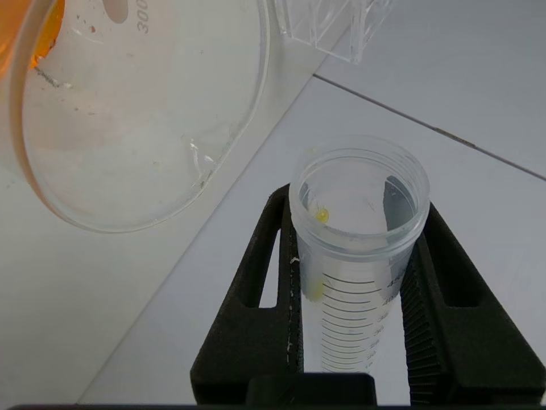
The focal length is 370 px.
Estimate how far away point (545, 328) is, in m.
0.321
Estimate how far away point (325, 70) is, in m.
0.431
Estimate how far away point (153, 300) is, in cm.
34.5
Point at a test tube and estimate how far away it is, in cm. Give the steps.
Position in the image: (354, 241)
Edge pixels: (298, 253), (410, 253)
Size in pixels = 410 - 298 = 112 px
Actual size ≈ 4.0 cm
Distance = focal length × actual size / size in pixels = 370 × 4.0 / 112 = 13.2 cm
